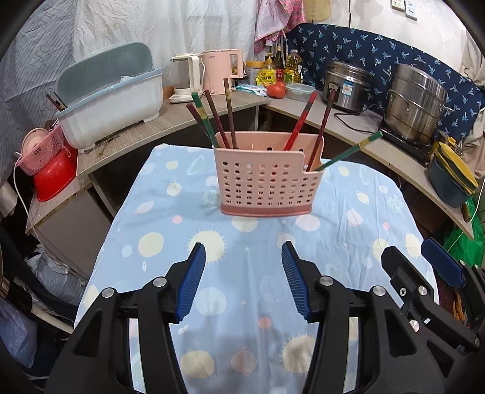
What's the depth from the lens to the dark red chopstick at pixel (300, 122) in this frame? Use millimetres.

286 millimetres

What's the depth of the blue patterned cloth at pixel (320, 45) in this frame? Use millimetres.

855 millimetres

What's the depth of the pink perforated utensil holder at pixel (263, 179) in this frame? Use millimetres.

305 millimetres

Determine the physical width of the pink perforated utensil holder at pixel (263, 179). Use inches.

7 inches

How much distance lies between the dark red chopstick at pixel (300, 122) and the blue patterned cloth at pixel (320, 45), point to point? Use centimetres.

113 centimetres

